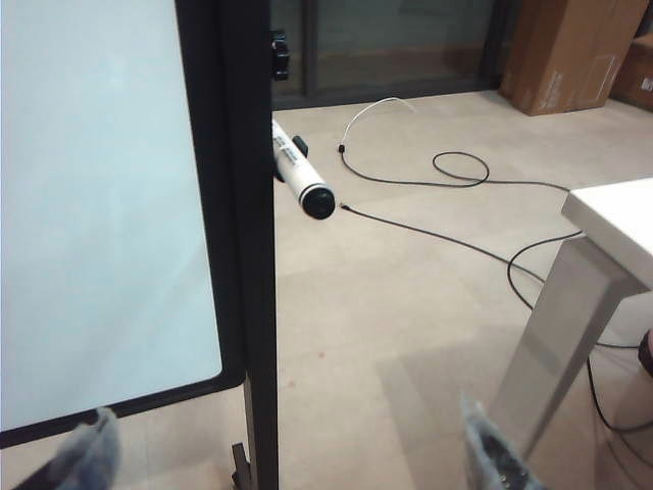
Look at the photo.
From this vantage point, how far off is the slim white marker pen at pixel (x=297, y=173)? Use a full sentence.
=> Relative to the camera, the slim white marker pen at pixel (x=297, y=173) sits at a depth of 8.5 inches.
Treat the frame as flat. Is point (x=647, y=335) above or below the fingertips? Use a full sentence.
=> In the frame, point (x=647, y=335) is above the fingertips.
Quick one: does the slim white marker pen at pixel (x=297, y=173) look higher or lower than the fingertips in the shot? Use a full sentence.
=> In the shot, the slim white marker pen at pixel (x=297, y=173) appears higher than the fingertips.
